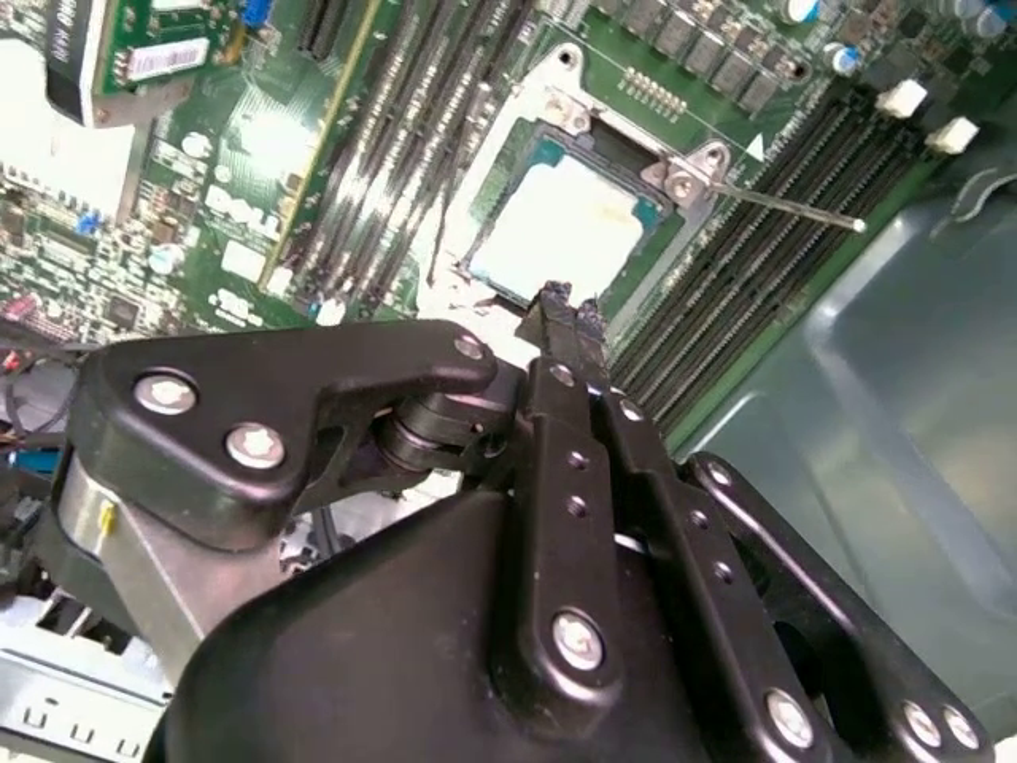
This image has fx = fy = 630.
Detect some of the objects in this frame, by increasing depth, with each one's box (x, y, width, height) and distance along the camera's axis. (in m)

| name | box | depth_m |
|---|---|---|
| green expansion card | [44, 0, 201, 127] | 0.134 |
| green computer motherboard | [0, 0, 1017, 447] | 0.201 |

